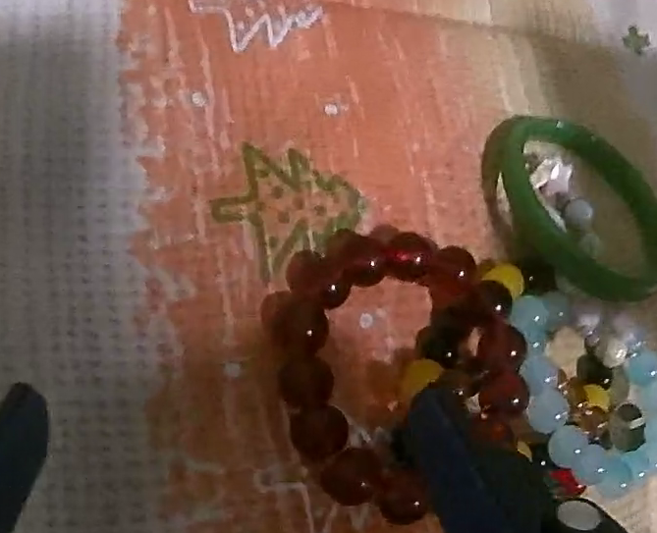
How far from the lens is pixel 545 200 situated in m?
0.199

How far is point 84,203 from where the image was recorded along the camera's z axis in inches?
5.54

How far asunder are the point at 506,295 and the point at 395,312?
0.033 metres

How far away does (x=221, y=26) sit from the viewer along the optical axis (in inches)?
6.76

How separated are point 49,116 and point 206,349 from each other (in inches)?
2.93

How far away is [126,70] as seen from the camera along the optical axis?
0.156 metres

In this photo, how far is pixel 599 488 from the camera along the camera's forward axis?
156 mm

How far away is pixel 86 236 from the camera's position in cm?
13.9

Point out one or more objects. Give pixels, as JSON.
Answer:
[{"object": "green bangle", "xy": [576, 207]}, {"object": "pale blue bead bracelet", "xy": [602, 438]}, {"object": "dark red bead bracelet", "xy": [316, 368]}]

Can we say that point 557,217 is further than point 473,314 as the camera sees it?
Yes

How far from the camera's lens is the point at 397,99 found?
0.187 m

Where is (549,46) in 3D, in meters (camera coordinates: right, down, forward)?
(0.094, -0.089, 0.228)

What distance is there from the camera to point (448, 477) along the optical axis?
3.77 inches

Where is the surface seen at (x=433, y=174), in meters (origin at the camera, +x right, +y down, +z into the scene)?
(0.033, -0.028, 0.182)

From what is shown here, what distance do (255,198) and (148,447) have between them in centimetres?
7.0

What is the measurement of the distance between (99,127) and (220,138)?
3.3 cm

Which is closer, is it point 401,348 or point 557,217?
point 401,348
